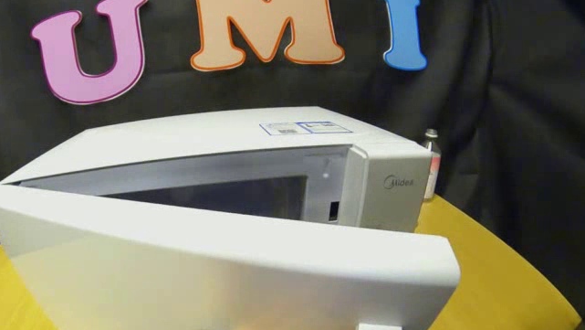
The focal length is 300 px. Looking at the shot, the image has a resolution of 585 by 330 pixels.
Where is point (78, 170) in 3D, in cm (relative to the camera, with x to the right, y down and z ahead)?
(-15.9, -0.2, 17.8)

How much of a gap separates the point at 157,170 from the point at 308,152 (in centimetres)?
11.7

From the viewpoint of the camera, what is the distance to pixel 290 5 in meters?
0.56

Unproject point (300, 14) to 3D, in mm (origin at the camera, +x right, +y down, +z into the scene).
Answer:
(43, -381, 573)

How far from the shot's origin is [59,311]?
16.2 cm

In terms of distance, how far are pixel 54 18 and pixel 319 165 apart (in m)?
0.69

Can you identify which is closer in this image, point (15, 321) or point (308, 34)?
point (15, 321)

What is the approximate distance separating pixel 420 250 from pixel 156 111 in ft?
1.95

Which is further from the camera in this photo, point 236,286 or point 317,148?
point 317,148

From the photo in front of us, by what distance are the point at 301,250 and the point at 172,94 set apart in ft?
1.84

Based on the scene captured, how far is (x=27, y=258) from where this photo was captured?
138mm

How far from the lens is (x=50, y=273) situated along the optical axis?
0.455 feet

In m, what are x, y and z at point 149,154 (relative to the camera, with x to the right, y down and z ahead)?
(-0.110, -0.012, 0.207)

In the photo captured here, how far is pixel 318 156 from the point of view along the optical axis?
23.3 cm

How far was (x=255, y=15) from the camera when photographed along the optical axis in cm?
54.8

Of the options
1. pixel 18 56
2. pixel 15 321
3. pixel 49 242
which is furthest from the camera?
pixel 18 56

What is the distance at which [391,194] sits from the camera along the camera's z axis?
236mm

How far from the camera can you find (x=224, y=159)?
0.21 meters

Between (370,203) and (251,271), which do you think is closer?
(251,271)

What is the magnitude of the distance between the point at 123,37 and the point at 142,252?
59.3 centimetres

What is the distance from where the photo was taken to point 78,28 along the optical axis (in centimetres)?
45.6

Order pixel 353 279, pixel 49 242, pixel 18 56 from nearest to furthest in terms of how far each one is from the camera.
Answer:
pixel 353 279 < pixel 49 242 < pixel 18 56

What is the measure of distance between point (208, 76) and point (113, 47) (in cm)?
22.3
